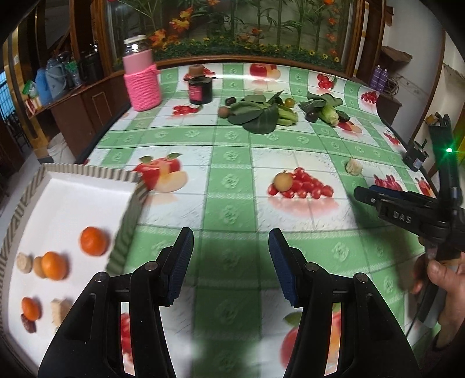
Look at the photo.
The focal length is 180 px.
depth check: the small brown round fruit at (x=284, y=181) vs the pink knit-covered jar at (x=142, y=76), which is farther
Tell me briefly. the pink knit-covered jar
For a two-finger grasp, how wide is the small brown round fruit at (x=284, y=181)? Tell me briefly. 2.6 cm
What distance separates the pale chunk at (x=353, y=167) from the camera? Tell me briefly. Depth: 23.4 cm.
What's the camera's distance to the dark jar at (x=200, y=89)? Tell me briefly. About 34.5 cm.
